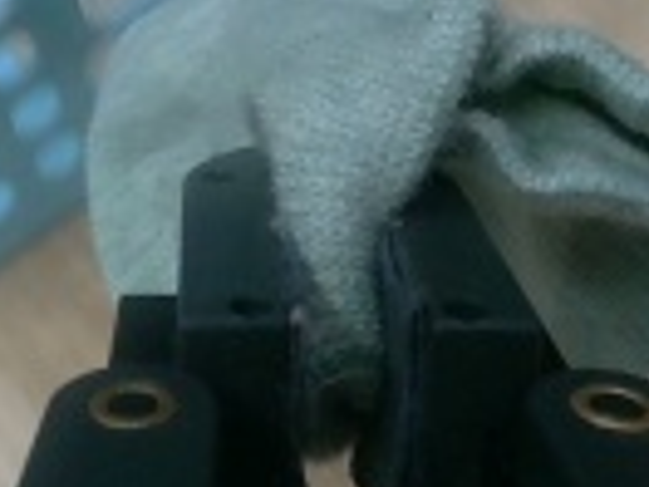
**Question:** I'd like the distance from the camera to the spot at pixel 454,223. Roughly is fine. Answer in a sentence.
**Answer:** The spot at pixel 454,223 sits about 9 centimeters away.

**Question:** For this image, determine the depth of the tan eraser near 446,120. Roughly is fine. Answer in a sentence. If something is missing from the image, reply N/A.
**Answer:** N/A

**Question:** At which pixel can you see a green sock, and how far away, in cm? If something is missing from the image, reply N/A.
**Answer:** 395,95, 10 centimeters

